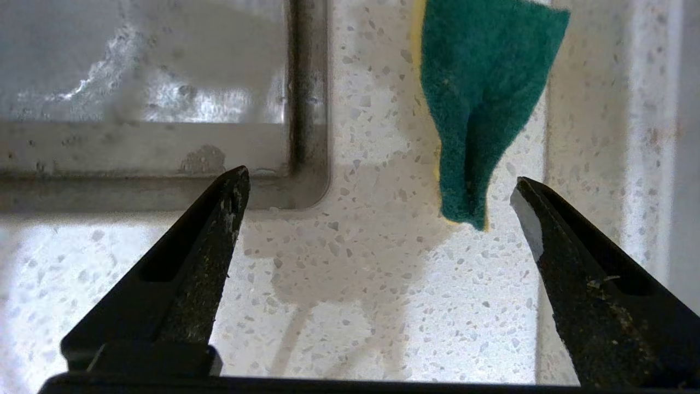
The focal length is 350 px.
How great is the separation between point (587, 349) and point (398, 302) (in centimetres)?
9.0

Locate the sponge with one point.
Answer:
[481, 104]

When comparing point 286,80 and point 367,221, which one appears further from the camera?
point 286,80

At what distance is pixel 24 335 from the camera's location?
139 millimetres

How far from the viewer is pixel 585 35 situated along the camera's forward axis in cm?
15.2

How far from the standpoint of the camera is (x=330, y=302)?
0.158m

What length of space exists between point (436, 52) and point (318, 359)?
144 mm

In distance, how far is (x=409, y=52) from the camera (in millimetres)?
164

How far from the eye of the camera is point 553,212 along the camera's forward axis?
9.9cm

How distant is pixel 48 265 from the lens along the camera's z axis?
0.456 feet

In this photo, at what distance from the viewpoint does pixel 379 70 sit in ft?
0.527

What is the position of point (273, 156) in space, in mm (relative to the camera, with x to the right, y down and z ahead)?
(-77, -42, 356)

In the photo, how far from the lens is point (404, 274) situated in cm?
16.3

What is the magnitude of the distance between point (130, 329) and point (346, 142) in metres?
0.113

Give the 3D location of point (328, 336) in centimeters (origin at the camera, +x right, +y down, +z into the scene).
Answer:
(-0.9, 6.3, 15.8)

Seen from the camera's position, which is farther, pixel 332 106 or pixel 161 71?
pixel 161 71

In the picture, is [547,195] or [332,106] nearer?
[547,195]

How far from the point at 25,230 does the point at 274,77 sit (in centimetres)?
25.8
